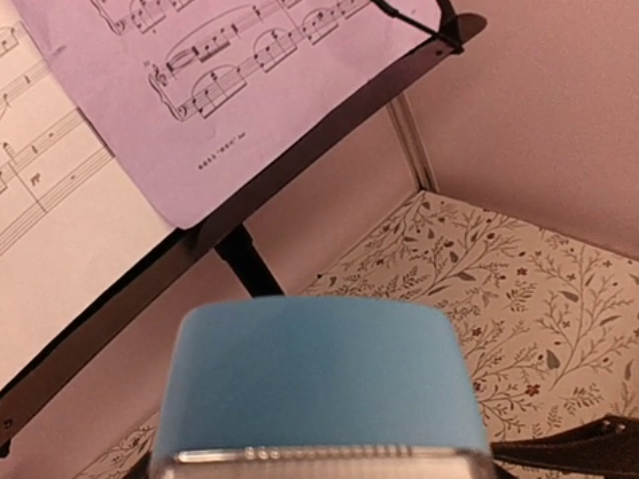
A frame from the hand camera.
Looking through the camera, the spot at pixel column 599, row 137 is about 55 centimeters away.
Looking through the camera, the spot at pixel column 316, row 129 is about 21 centimeters away.
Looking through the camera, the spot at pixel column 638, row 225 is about 58 centimeters away.
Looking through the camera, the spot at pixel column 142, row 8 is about 17 centimeters away.
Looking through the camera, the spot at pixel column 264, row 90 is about 20 centimeters away.
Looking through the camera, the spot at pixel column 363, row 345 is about 7 centimeters away.
